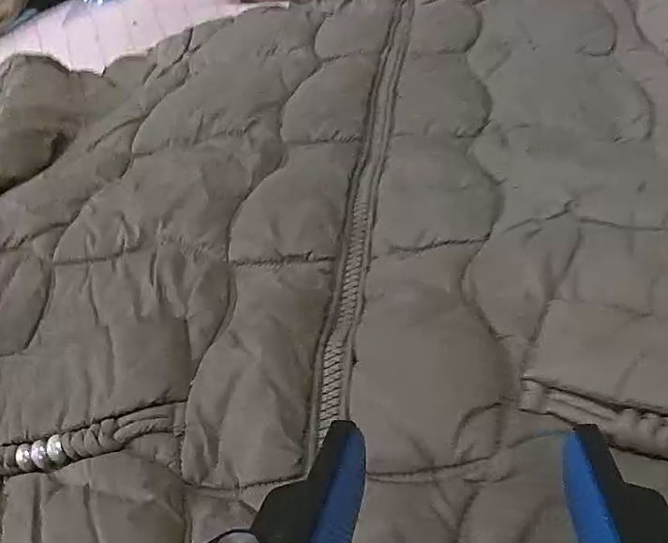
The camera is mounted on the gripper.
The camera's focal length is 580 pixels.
Input: Does the jacket at <472, 250> or pixel <517, 28> sit farther from the camera? Use a full sentence.
Output: Given the jacket at <472, 250> and pixel <517, 28>, the farther one from the lens is pixel <517, 28>.
Input: Under 4.7 inches from the camera, pixel <365, 326>?
Output: no
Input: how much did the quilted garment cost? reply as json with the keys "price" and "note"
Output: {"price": null, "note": "can't tell the price from the photo"}
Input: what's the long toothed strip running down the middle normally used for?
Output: fastening the front closed
Input: For the log: distance between the jacket at <472, 250> and pixel <283, 56>? Use a full sentence.
Output: The jacket at <472, 250> and pixel <283, 56> are 9.3 inches apart.
Input: How far back from the lens is pixel <199, 380>? Use a full sentence.
Output: From where the picture was taken, pixel <199, 380> is about 8.3 inches away.
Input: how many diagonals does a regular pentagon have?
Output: five
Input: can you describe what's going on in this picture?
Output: a brownish-grey quilted jacket is laid out flat with its front facing up, filling most of the view. a bit of pale pinkish fabric shows behind it at the top left. two gripper fingers in black and blue poke in from the bottom edge.
